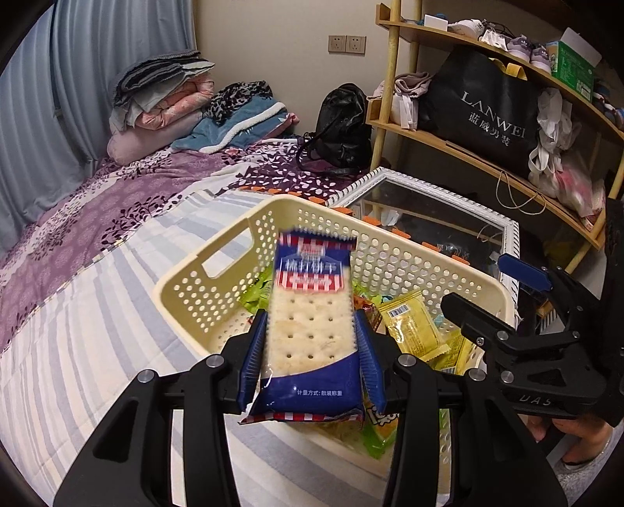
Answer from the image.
Query: Tell me which of the surface at [437, 130] and the surface at [256, 109] is more distant from the lens.
1) the surface at [256, 109] 2) the surface at [437, 130]
Result: 1) the surface at [256, 109]
Query: Tell me which of the surface at [438, 229] and the surface at [242, 313] is more distant from the lens.
1) the surface at [438, 229] 2) the surface at [242, 313]
Result: 1) the surface at [438, 229]
Query: Tell me which of the surface at [341, 356] and the surface at [353, 429] is more distant from the lens.
1) the surface at [341, 356] 2) the surface at [353, 429]
Result: 2) the surface at [353, 429]
Query: Let me know whether the surface at [406, 380] is farther from the camera than 4.5 centimeters.
1) No 2) Yes
Result: 2) Yes
Query: How far is it from the surface at [256, 109] over to the surface at [406, 380]?
1) 242.3 centimeters 2) 471.6 centimeters 3) 124.5 centimeters 4) 64.0 centimeters
Result: 3) 124.5 centimeters
